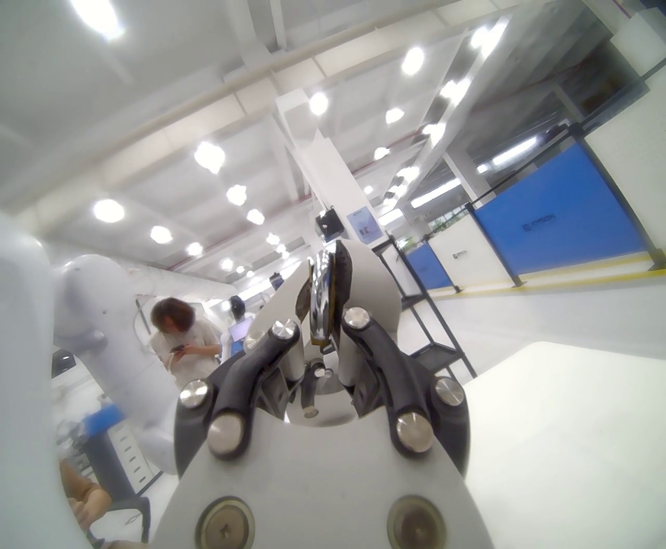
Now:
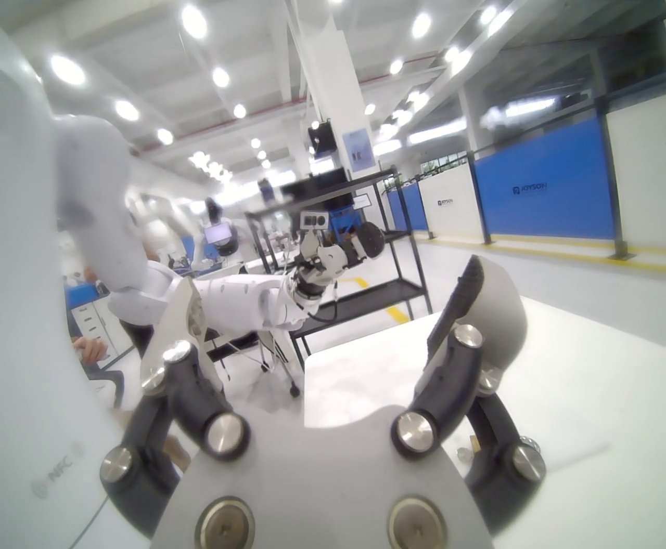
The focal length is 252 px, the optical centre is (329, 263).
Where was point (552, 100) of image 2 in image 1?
[534, 138]
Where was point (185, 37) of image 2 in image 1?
[202, 169]
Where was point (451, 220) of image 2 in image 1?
[473, 270]
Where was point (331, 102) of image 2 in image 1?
[331, 193]
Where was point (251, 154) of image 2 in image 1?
[271, 249]
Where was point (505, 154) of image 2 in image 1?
[505, 196]
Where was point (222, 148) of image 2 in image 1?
[246, 249]
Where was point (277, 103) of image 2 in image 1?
[287, 203]
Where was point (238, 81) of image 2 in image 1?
[251, 194]
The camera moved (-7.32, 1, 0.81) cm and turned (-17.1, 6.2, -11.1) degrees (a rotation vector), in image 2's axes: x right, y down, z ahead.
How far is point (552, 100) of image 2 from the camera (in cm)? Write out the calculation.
Match in image 1: (534, 138)
Lens distortion: too large to triangulate
Depth: about 533.3 cm
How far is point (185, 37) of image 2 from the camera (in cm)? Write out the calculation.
Match in image 1: (202, 169)
Lens distortion: too large to triangulate
Depth: about 340.4 cm
